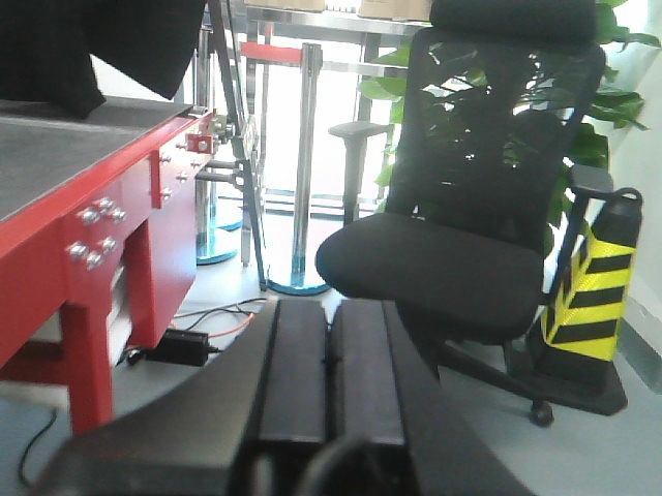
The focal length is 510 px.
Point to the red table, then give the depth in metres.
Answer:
(93,217), 0.522 metres

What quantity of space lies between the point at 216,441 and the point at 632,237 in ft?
4.902

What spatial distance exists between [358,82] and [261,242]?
0.849 m

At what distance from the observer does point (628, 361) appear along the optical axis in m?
1.607

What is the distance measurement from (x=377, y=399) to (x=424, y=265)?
1.076 m

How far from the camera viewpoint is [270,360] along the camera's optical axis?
0.091 metres

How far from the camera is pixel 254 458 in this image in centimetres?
7.1

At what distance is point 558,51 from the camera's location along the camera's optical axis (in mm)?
1278

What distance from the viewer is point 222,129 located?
102.5 cm

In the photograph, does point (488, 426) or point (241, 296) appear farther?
point (241, 296)

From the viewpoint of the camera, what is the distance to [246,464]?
67 mm

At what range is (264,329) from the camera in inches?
3.95

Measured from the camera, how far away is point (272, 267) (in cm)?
196.5

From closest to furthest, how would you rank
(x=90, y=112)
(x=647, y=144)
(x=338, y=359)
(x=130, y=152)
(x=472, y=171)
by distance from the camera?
(x=338, y=359) < (x=130, y=152) < (x=90, y=112) < (x=472, y=171) < (x=647, y=144)

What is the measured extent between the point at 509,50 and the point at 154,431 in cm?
143.4

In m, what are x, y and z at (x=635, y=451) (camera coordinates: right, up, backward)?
(0.779, -0.560, -1.252)

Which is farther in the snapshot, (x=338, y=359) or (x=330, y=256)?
(x=330, y=256)

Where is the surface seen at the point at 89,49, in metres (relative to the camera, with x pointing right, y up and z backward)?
(-0.363, 0.277, -0.811)
